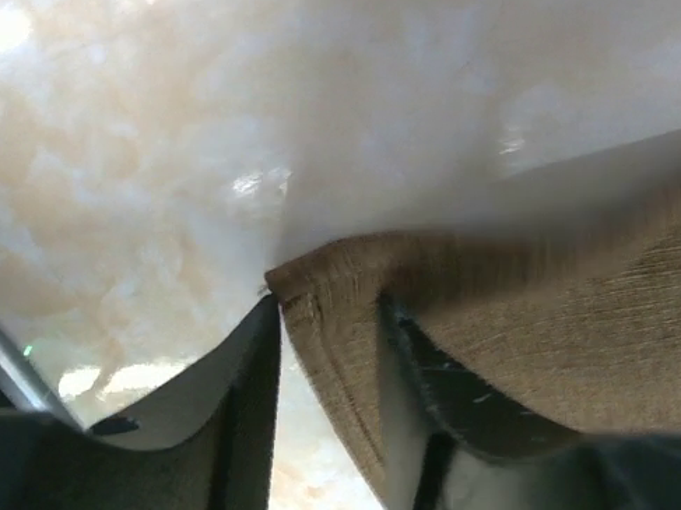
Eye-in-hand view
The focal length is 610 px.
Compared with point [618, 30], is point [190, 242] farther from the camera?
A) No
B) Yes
B
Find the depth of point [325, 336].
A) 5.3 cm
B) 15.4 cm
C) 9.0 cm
B
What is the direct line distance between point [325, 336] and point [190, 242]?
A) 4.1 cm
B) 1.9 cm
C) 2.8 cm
A
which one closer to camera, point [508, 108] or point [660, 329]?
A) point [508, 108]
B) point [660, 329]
A
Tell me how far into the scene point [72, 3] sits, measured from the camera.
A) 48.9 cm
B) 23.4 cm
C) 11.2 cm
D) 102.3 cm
C
